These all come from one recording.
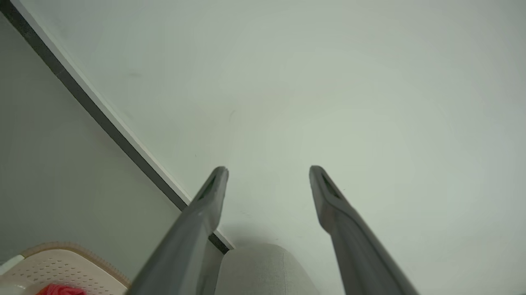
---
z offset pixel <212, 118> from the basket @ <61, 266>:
28 centimetres
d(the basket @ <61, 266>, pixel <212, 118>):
44 centimetres
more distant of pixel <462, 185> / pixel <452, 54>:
Pixel <462, 185>
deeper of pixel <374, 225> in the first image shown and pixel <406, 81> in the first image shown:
Pixel <374, 225> in the first image shown
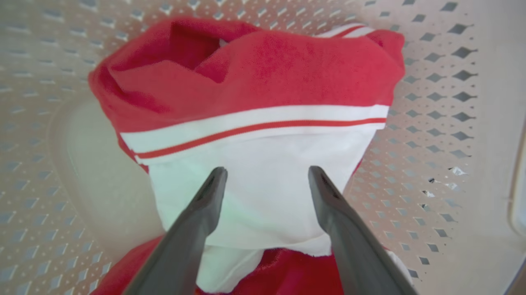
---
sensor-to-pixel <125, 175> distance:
18 centimetres
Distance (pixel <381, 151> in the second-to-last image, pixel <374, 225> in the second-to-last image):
35 centimetres
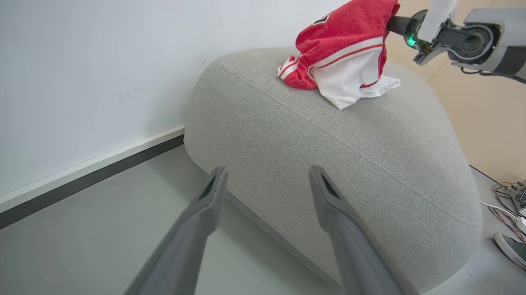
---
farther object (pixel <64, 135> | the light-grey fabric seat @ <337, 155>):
Pixel <64, 135>
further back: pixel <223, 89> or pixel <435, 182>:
Pixel <223, 89>
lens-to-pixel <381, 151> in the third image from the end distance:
64 centimetres
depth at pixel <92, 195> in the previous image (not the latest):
17 centimetres
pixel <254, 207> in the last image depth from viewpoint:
41 centimetres
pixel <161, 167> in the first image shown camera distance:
67 centimetres
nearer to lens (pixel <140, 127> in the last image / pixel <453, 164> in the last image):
Pixel <453, 164> in the last image
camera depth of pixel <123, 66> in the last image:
37 centimetres
